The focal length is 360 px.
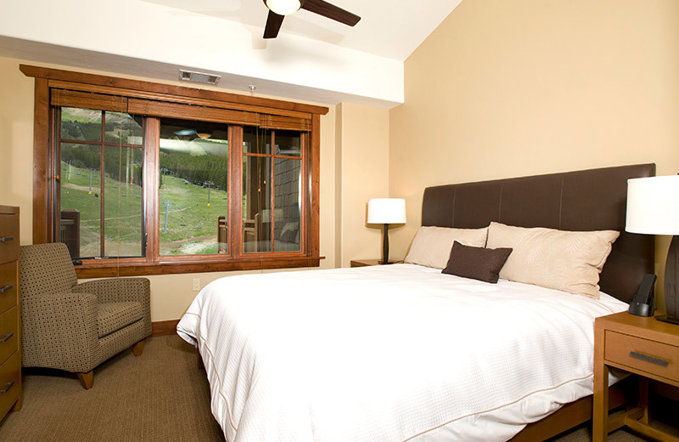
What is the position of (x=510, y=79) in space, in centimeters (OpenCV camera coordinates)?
(138, -114, 288)

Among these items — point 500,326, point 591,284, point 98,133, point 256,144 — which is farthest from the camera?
point 256,144

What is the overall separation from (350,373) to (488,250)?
1.74 meters

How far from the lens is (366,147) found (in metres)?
4.28

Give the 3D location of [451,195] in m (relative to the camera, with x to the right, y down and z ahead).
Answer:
(1.05, -0.24, 3.34)

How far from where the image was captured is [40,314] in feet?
7.48

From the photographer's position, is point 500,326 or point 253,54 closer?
point 500,326

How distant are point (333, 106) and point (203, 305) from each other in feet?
9.45

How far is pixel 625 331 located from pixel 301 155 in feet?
11.0

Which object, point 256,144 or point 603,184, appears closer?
point 603,184

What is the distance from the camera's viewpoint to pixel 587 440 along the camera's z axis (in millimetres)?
1776

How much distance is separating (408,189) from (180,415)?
3.04 meters

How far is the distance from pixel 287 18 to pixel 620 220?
3081 millimetres

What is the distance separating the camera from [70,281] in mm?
2834

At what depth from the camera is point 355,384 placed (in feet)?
3.51

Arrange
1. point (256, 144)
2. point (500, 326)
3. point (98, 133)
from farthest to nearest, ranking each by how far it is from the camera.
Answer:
point (256, 144)
point (98, 133)
point (500, 326)

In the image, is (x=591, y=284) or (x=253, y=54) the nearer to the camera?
(x=591, y=284)

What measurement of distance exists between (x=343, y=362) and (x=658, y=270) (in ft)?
6.59

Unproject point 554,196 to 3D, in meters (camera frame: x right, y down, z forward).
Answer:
(1.47, -0.16, 2.44)

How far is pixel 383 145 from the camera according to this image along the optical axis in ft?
14.5

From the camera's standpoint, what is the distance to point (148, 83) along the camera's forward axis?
3369 mm

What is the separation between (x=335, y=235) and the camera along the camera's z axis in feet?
14.0

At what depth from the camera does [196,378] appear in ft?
8.23
